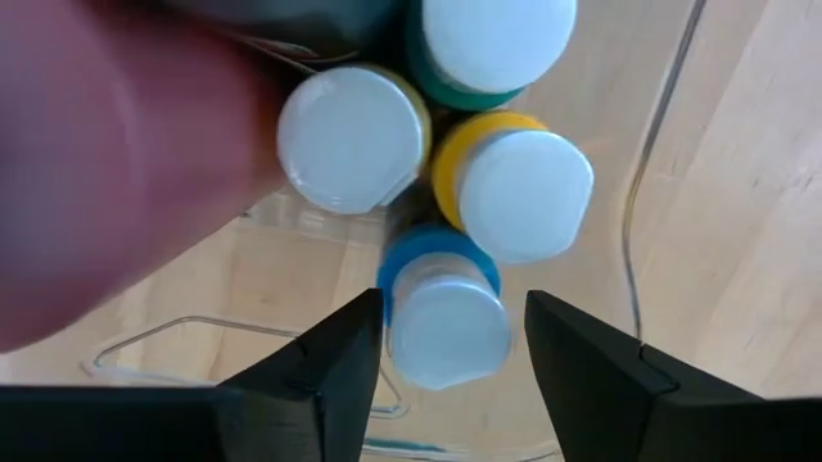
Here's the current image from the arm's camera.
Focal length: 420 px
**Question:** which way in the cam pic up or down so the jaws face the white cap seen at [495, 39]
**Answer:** Up

